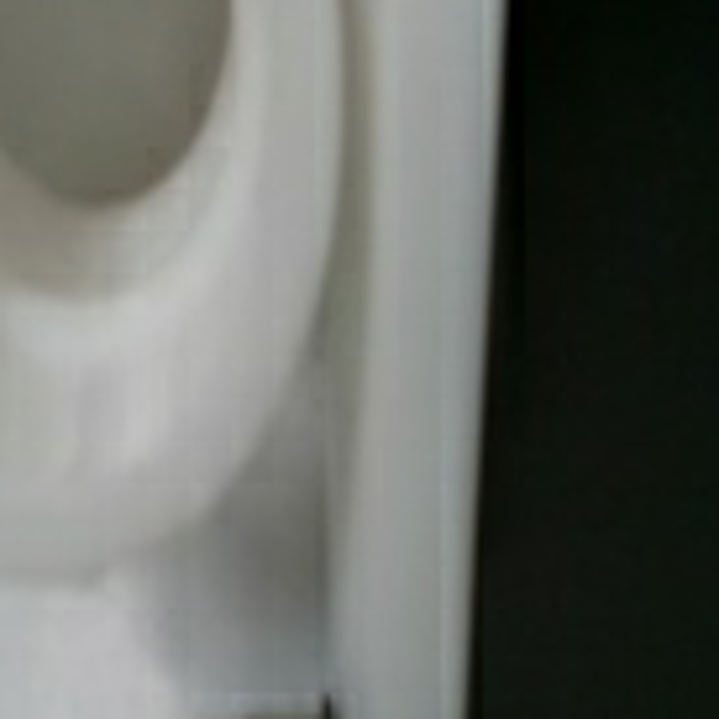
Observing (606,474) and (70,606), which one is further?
(606,474)

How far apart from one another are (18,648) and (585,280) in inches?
2.31

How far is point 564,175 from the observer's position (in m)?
0.083

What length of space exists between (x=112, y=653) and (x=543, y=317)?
0.047 meters

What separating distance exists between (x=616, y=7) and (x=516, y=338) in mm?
20

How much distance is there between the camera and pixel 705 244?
8.9 centimetres

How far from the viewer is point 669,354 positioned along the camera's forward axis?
0.092 meters

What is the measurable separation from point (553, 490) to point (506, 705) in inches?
0.68

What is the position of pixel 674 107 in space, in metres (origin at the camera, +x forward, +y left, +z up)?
(0.084, -0.031, 0.014)

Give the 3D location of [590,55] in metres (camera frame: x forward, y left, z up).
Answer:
(0.081, -0.022, 0.016)

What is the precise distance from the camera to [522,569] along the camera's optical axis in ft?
0.312

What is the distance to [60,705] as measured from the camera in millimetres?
75

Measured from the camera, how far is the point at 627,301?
0.089 metres

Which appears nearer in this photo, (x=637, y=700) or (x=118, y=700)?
(x=118, y=700)

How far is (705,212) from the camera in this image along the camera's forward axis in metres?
0.088

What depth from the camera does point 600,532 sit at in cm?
9.6

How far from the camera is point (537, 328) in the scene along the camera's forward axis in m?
0.087

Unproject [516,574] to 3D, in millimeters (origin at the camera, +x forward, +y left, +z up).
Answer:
(95, -18, -14)
